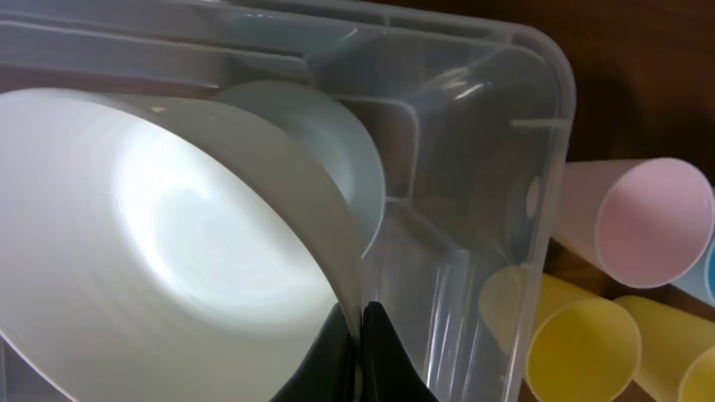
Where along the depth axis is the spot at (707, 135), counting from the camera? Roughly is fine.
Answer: About 29 cm.
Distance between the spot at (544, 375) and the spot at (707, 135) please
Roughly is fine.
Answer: About 24 cm.
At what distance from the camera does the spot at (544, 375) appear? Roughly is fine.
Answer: About 23 cm.
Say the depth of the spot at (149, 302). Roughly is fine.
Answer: About 14 cm.
